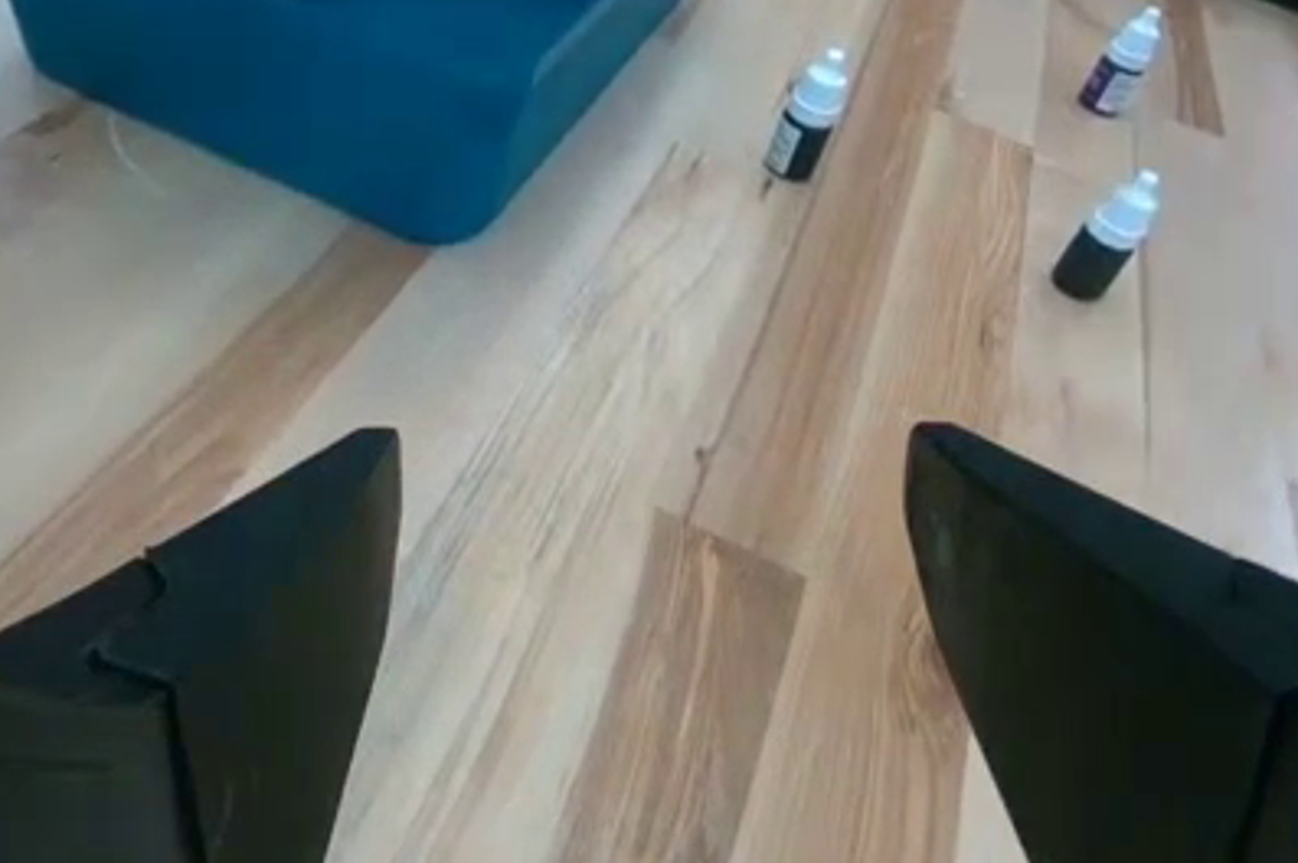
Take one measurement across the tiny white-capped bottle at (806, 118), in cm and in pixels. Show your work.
Actual span: about 4.9 cm
Opposite edges: (779, 174), (842, 49)
Span in pixels = sqrt((842 - 779)^2 + (174 - 49)^2) = 140 px
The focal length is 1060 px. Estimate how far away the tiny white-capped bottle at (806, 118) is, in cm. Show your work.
Depth = focal length * actual span / span in pixels = 1060 * 4.9 / 140 = 37.1 cm
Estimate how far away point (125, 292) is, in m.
0.286
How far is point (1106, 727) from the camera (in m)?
0.073
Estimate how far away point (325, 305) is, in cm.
29.8
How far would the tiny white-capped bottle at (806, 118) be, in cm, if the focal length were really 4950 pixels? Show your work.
Depth = focal length * actual span / span in pixels = 4950 * 4.9 / 140 = 173.2 cm
